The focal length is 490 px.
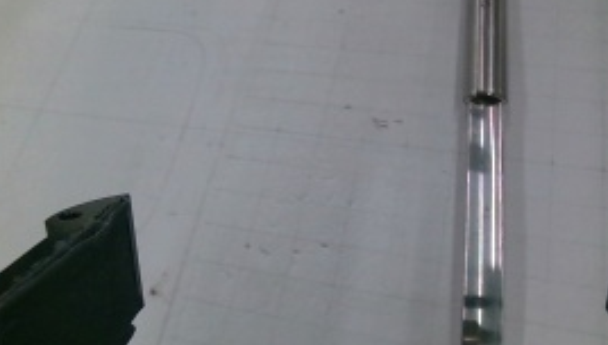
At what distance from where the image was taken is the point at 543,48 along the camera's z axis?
0.269 meters

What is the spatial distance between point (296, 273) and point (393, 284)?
0.048 metres

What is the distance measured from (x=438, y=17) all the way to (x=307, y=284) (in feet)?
0.572

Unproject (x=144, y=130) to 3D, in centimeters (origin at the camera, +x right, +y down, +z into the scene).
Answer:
(-9.4, -2.5, 29.5)

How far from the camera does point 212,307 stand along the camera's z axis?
0.792 feet

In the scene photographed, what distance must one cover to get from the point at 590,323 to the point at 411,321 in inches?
3.04

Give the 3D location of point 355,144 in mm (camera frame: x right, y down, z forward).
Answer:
(28, -15, 265)

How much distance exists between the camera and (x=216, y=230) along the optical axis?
0.848ft

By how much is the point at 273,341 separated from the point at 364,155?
4.12 inches

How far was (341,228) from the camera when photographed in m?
0.246

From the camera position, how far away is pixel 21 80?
0.331 meters

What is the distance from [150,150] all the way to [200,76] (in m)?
0.055

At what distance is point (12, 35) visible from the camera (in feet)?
1.149

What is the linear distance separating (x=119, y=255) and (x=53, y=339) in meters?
0.019

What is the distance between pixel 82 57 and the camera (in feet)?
1.079

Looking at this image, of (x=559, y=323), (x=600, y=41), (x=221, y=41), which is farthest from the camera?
(x=221, y=41)

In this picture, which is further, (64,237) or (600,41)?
(600,41)

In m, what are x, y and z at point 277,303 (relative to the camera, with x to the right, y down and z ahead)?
(-0.012, 0.063, 0.236)

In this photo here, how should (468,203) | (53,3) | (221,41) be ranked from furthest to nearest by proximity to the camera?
(53,3), (221,41), (468,203)

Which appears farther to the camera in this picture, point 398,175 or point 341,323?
point 398,175

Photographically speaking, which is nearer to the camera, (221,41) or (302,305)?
(302,305)

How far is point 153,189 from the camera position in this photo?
0.907ft

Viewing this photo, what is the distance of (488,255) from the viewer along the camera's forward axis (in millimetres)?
227
